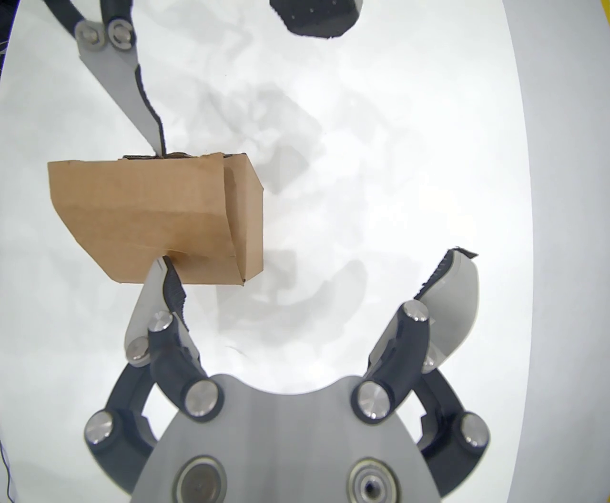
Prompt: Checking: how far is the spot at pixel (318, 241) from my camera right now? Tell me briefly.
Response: The spot at pixel (318, 241) has a depth from the camera of 219 mm.

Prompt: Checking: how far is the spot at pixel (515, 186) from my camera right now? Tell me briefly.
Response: The spot at pixel (515, 186) has a depth from the camera of 213 mm.

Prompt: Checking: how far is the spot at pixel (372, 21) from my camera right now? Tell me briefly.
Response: The spot at pixel (372, 21) has a depth from the camera of 218 mm.

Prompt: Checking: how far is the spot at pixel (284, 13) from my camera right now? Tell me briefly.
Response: The spot at pixel (284, 13) has a depth from the camera of 126 mm.

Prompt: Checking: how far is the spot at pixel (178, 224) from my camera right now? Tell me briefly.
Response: The spot at pixel (178, 224) has a depth from the camera of 110 mm.

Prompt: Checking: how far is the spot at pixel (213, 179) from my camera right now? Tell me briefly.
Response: The spot at pixel (213, 179) has a depth from the camera of 104 mm.

